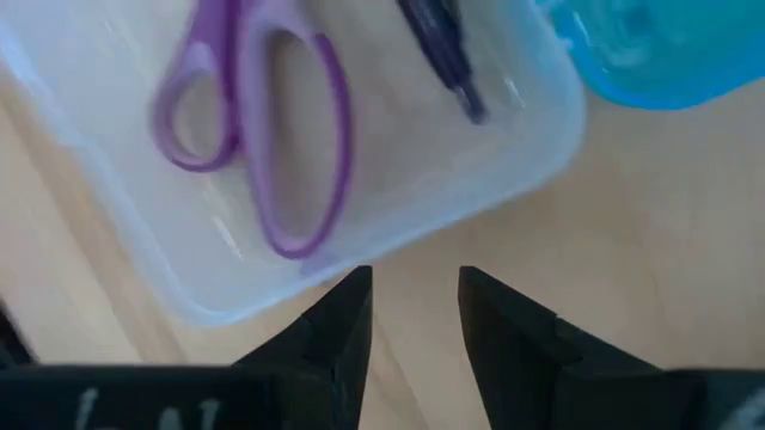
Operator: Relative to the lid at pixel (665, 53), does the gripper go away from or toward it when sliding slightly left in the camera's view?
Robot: Away from
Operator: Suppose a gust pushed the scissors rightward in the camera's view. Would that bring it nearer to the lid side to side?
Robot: Yes
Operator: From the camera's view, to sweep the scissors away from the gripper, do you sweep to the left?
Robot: Yes
